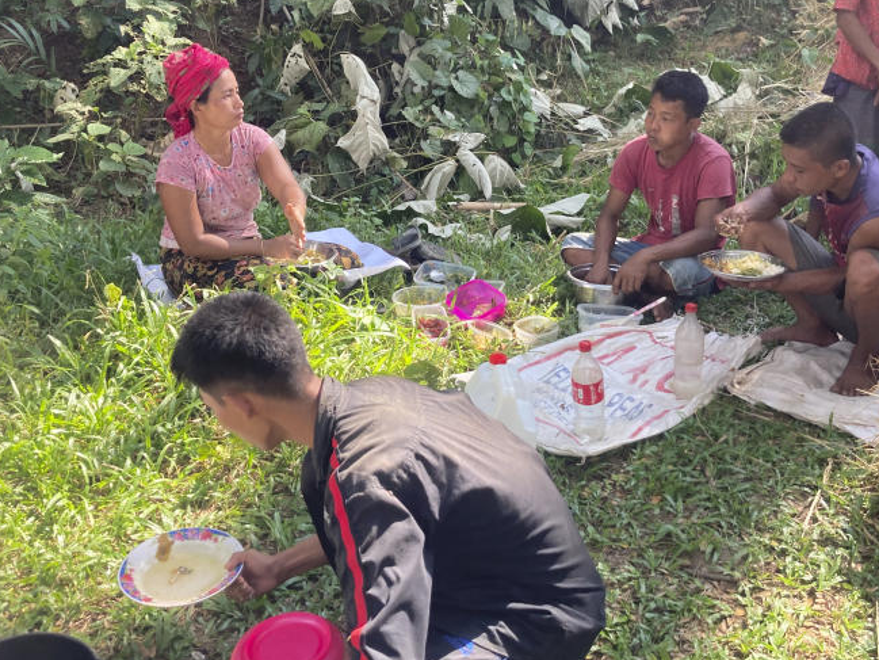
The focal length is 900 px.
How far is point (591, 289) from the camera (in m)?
3.951
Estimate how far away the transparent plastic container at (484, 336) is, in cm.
358.0
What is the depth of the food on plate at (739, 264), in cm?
352.3
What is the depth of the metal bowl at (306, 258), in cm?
377.8
